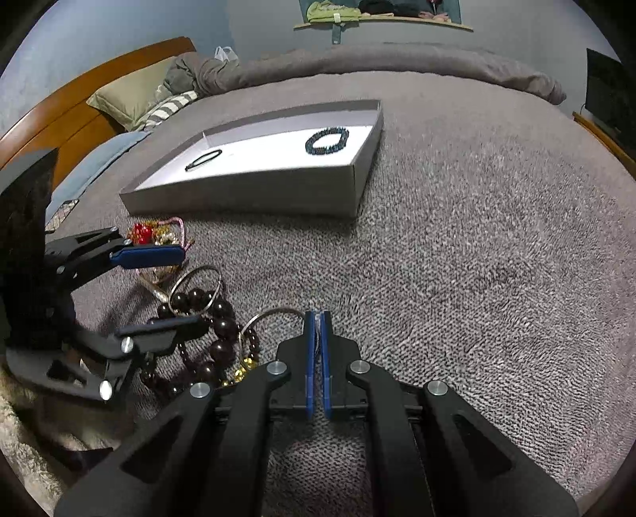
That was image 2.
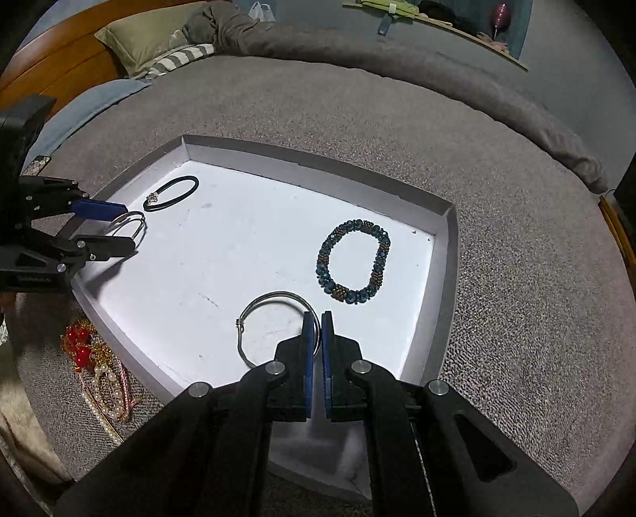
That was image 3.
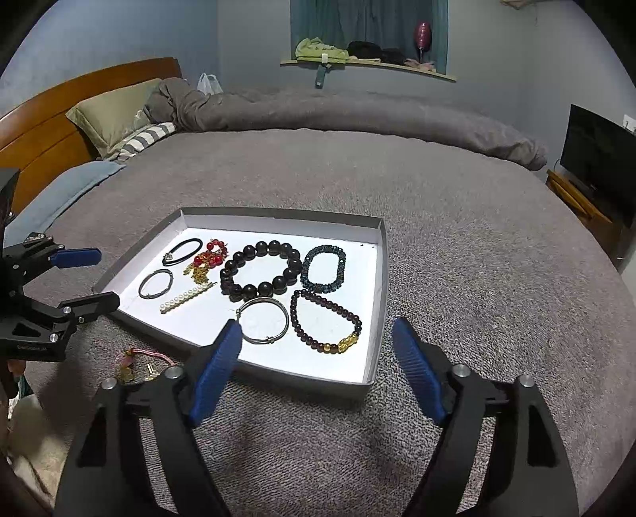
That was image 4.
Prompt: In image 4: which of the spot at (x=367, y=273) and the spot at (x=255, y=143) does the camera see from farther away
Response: The spot at (x=255, y=143)

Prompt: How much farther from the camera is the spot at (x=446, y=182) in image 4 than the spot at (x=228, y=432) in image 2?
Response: 387 mm

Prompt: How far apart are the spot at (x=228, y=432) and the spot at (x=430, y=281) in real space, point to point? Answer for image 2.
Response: 124 mm

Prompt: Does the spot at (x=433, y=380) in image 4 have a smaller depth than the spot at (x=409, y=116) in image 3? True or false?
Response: True

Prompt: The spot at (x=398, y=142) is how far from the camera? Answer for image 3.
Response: 288 mm

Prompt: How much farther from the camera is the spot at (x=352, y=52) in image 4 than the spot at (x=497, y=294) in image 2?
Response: 1476 mm

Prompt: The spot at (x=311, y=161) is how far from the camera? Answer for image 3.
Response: 191 mm

